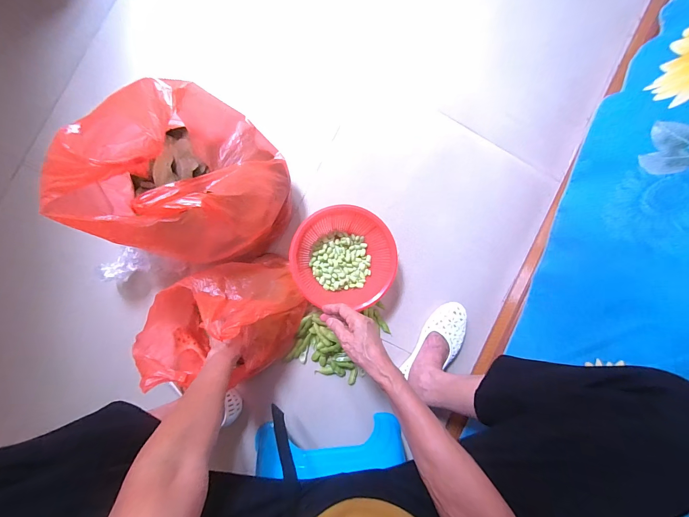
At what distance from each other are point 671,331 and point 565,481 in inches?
8.54

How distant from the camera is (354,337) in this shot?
1.458ft

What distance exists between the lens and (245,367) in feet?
1.700

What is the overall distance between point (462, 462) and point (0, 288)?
3.064 feet

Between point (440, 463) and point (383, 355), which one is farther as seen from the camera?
point (383, 355)

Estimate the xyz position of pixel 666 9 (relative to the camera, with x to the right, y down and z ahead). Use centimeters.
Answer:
(64.0, -49.5, 62.0)

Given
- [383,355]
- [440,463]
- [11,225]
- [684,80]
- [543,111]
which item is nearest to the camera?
[440,463]

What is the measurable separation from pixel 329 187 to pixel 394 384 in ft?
1.352

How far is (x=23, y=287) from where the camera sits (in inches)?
27.49

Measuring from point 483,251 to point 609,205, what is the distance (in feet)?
0.760

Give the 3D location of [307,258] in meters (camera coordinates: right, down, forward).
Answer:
(-0.076, 0.000, 0.619)

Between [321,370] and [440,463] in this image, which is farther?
[321,370]

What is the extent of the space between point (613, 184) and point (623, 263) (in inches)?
5.46

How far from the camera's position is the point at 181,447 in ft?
1.032

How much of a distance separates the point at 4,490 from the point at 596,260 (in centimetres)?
71.7

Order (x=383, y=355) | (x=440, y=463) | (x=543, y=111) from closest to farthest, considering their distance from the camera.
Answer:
(x=440, y=463) → (x=383, y=355) → (x=543, y=111)

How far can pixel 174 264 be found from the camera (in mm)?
588

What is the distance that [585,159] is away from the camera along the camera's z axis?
0.550m

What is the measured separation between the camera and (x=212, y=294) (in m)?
0.492

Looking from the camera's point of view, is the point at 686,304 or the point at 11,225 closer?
the point at 686,304

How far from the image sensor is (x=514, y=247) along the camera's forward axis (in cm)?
69.0

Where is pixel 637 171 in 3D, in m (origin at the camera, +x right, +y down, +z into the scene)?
(0.444, -0.132, 0.473)

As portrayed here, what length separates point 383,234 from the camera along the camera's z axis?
580mm
